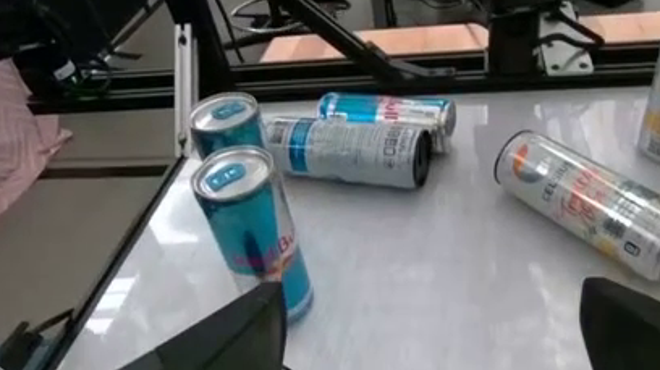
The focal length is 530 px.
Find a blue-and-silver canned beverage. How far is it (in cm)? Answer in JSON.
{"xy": [235, 181], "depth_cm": 31.8}
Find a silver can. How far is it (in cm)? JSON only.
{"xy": [646, 231], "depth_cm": 35.9}
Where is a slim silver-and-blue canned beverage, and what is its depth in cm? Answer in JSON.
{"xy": [429, 112], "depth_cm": 49.1}
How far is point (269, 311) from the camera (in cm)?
9.3
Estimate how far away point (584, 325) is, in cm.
10.5
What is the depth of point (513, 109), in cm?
57.2
